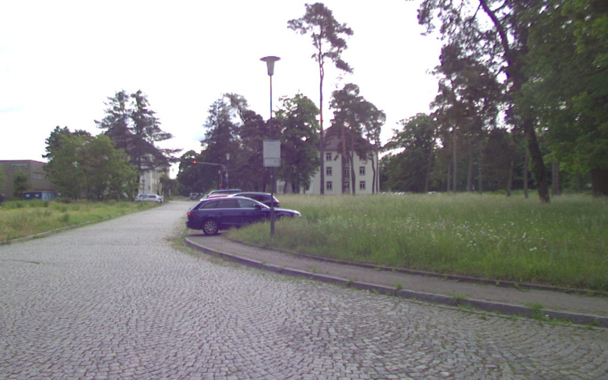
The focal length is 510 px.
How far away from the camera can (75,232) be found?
2419 cm

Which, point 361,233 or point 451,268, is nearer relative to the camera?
point 451,268

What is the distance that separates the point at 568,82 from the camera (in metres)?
20.9

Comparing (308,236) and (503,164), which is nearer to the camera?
(308,236)

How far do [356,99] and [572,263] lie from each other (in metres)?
72.3

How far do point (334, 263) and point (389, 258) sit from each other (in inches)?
46.3

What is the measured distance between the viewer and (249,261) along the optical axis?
1222cm

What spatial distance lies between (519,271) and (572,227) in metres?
9.98

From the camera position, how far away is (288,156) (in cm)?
7823

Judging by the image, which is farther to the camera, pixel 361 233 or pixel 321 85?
pixel 321 85

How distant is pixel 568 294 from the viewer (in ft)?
27.2

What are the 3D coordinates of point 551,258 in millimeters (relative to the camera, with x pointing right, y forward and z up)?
(4356, 9903, -1184)

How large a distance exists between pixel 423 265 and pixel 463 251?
3.22 feet

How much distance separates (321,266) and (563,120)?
96.7 ft

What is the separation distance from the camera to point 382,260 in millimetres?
10977

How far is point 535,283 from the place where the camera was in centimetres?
876

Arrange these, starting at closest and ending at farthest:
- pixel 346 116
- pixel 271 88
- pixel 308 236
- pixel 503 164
pixel 308 236 < pixel 271 88 < pixel 503 164 < pixel 346 116

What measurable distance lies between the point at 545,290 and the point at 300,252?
18.4 ft

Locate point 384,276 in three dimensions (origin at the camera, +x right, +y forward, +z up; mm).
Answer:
(1483, 10086, -1586)

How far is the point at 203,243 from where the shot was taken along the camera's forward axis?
1711 cm

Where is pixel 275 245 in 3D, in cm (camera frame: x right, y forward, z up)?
(-78, 1392, -146)

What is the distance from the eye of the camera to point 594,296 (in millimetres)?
8032

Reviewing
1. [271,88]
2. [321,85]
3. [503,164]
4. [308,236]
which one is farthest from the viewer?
[321,85]
